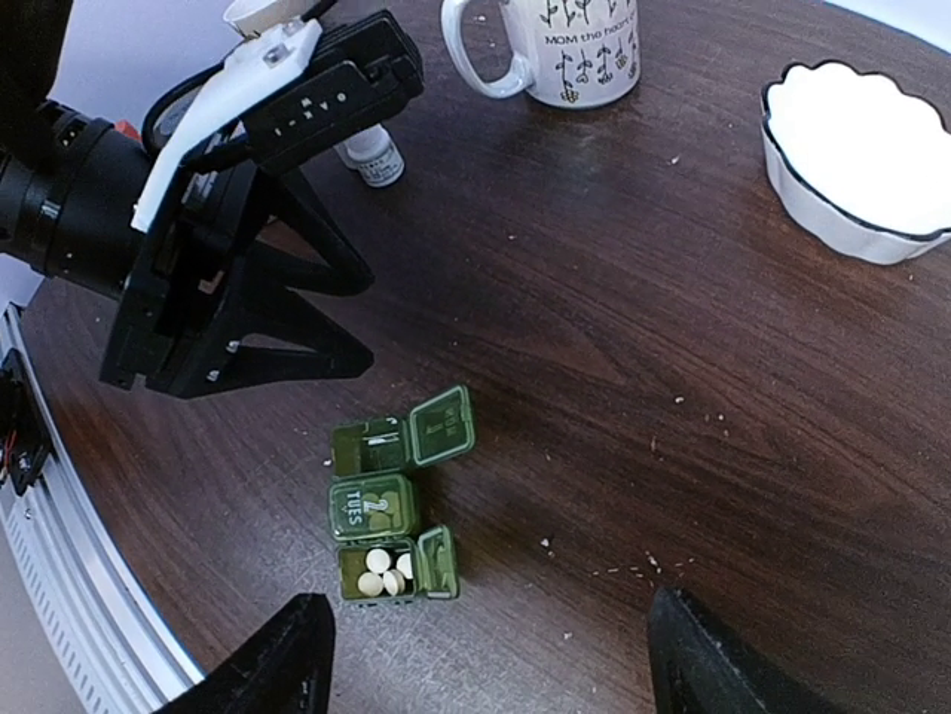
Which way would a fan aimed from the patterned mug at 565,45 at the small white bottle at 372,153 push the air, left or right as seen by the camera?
left
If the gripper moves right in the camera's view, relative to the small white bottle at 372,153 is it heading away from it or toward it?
away from it
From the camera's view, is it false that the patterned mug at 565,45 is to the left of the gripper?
yes
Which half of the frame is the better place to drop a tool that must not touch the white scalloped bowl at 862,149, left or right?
left
